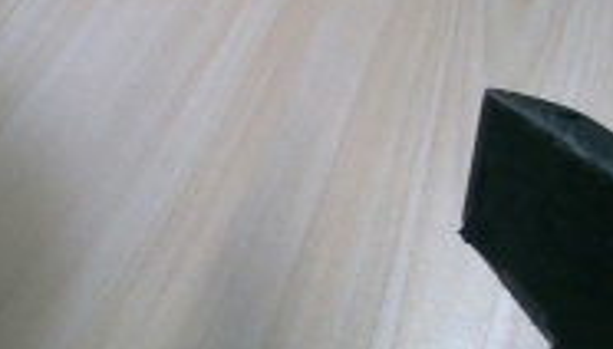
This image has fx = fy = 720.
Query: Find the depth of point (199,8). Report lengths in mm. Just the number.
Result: 214
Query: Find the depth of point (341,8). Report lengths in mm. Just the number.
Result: 224
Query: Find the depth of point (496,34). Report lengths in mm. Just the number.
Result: 231
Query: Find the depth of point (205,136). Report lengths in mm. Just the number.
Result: 193
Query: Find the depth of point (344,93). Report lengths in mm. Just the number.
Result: 209
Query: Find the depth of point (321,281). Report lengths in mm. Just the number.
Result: 180
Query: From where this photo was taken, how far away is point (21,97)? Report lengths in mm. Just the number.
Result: 186
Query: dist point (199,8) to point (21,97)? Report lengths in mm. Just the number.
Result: 61
